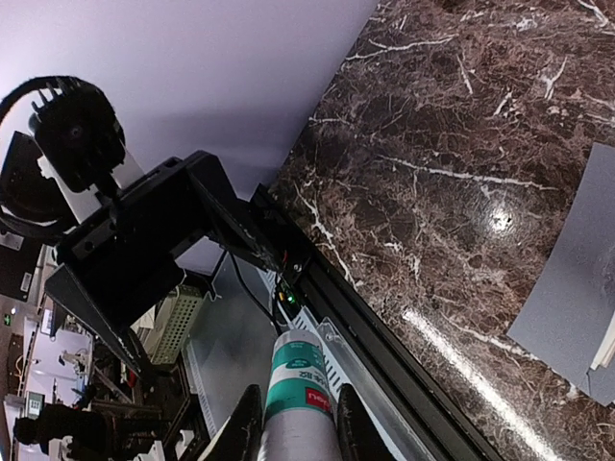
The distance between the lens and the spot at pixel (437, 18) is 462 mm.
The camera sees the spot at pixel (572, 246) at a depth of 236 mm.
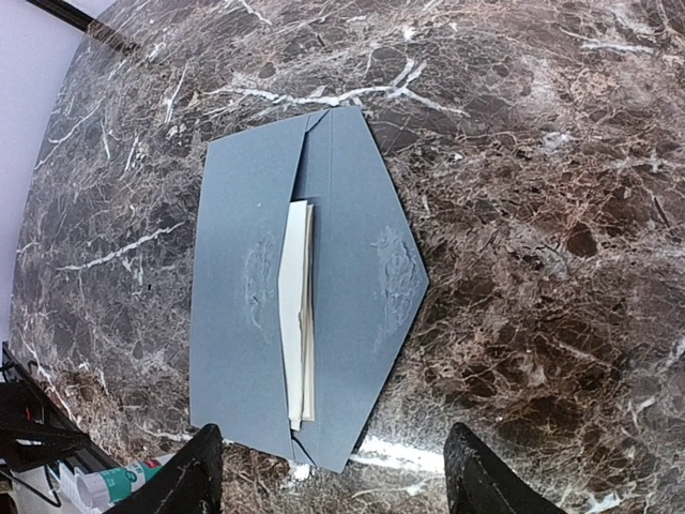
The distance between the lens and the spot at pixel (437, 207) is 187 mm.
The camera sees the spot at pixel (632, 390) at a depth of 126 mm.
